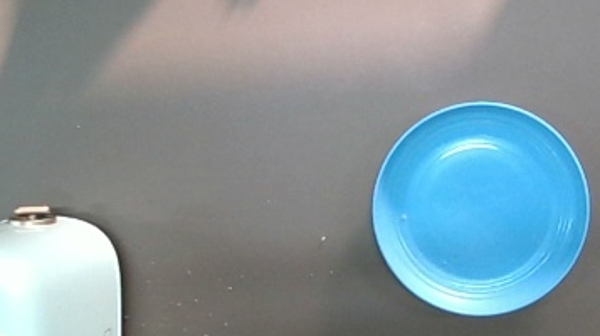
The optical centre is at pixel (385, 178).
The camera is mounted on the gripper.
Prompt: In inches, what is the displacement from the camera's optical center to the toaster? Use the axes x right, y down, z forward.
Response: (-10.6, 3.7, 18.6)

